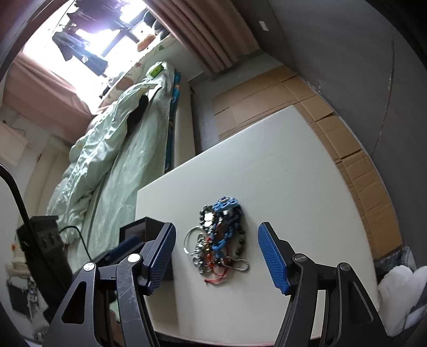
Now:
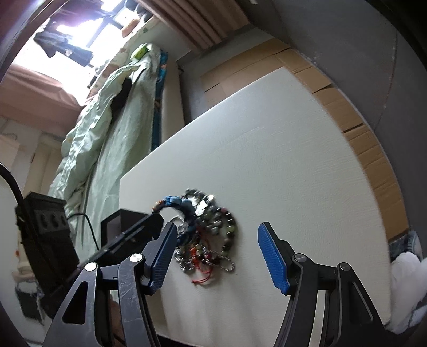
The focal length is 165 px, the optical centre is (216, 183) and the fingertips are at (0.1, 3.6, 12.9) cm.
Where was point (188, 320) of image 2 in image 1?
[199, 319]
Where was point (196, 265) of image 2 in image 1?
[212, 267]
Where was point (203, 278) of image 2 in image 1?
[216, 279]
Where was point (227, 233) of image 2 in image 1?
[240, 240]
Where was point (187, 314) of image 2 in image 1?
[200, 313]
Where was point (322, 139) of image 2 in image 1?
[320, 168]
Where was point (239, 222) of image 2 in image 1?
[250, 230]
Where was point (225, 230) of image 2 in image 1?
[238, 237]
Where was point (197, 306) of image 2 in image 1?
[210, 304]
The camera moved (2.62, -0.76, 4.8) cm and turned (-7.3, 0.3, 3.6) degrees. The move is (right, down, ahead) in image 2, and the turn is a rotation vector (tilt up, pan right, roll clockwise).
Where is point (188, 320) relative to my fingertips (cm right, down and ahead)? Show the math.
Match in image 1: (199, 319)
Lens distortion: too large to triangulate
Depth by eye: about 17.5 cm
Right of the camera: about -4.0 cm
Down from the camera: about 19.9 cm
Offset = (right, down, depth) - fingertips = (-4.0, 19.9, 17.5) - (0.1, 3.6, 12.9) = (-4.1, 16.3, 4.6) cm
If I closed now, would that point be between the fingertips? no
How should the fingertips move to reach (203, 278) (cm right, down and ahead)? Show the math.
Match in image 1: (216, 279)
Lens distortion: significant, but it mostly cancels in the depth
With the camera's turn undone = (216, 279) rotated by (7.3, -0.3, -3.6) degrees = (220, 253)
Disparity in y = 253 - 278 = -25 px
Pixels from centre = 253 - 183 = 70 px
Depth = (focal length * move down - pixels from centre * move ahead) / disparity = (165 * (-0.76) - 70 * 4.8) / (-25) = (-125.4 - 336) / (-25) = -461.4 / (-25) = 18.5 cm
Right of the camera: about -1.6 cm
Down from the camera: about 12.1 cm
Offset = (right, down, depth) - fingertips = (-1.6, 12.1, 18.5) - (0.1, 3.6, 12.9) = (-1.7, 8.5, 5.6) cm
If I closed now, would that point be between the fingertips? no
